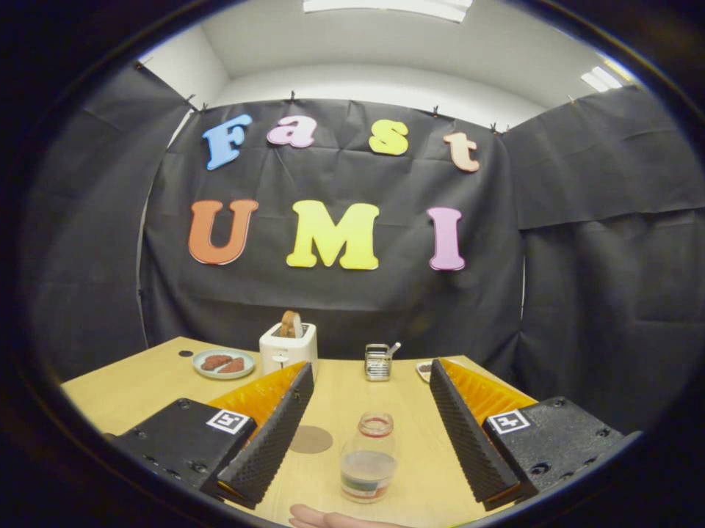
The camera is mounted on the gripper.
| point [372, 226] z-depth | 91 centimeters |
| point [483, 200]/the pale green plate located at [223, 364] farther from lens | Point [483, 200] |
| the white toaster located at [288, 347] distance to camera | 49 centimeters |
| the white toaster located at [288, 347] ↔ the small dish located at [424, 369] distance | 41 centimeters |
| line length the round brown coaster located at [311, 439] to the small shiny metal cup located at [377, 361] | 33 centimeters |
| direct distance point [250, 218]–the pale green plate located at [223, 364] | 62 centimeters |
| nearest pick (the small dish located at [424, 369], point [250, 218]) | The small dish located at [424, 369] |
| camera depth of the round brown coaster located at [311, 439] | 30 centimeters |
